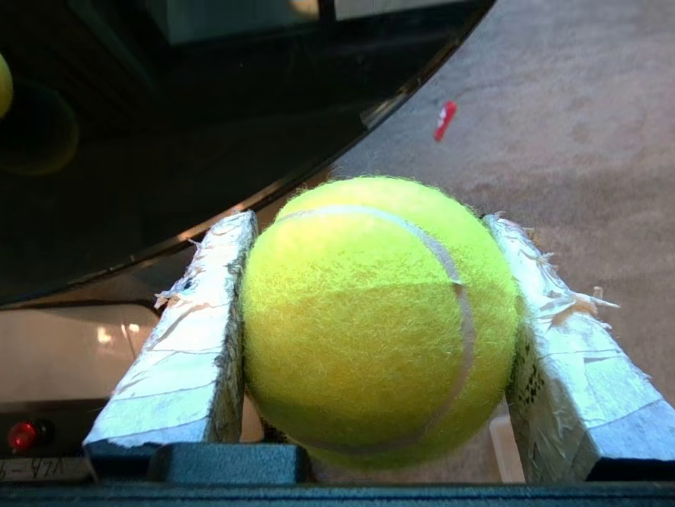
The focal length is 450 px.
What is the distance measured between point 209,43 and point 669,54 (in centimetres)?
75.1

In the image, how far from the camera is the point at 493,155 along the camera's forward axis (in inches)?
27.33

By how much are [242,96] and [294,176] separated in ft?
0.201

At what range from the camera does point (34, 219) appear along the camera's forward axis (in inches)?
10.50

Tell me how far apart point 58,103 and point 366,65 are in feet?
0.640

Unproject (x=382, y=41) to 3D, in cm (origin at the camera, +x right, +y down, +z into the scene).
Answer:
(2.6, -12.7, 27.1)

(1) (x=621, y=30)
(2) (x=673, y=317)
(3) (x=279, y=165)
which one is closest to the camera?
(3) (x=279, y=165)

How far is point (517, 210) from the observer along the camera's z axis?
67.9 cm

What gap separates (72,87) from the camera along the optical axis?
0.282 metres

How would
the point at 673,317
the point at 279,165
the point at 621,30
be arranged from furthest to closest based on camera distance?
the point at 621,30, the point at 673,317, the point at 279,165

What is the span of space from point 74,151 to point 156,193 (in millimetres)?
62

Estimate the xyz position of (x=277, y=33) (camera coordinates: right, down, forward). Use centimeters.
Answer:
(-3.8, -13.6, 27.8)

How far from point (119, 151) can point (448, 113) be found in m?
0.560

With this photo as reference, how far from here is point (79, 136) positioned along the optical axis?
10.85 inches

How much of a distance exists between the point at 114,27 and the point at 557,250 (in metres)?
0.617

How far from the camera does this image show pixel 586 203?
67.2 centimetres

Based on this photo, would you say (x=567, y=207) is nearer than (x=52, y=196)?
No

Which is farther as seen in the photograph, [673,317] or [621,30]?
[621,30]

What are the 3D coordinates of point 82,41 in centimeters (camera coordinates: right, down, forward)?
(-16.6, -13.8, 28.8)

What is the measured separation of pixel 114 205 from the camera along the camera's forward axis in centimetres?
26.5

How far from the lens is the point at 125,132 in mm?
274

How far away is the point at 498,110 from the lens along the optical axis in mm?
707

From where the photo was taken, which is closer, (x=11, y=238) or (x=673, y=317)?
(x=11, y=238)
